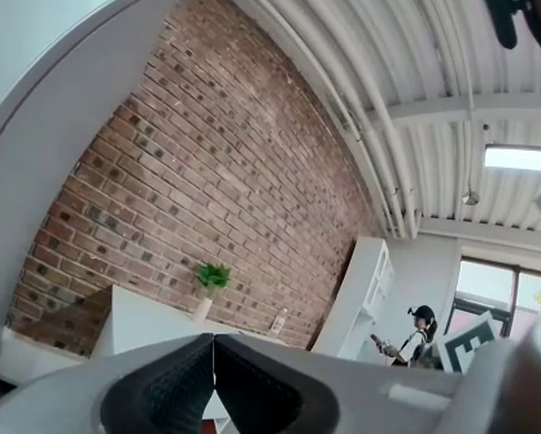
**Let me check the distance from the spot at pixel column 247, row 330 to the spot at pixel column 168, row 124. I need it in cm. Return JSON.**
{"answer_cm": 126.1}

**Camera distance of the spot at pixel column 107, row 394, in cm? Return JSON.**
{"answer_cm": 3.2}

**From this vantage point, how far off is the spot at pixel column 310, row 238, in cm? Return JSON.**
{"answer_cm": 155.9}

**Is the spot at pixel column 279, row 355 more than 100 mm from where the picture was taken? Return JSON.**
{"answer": false}

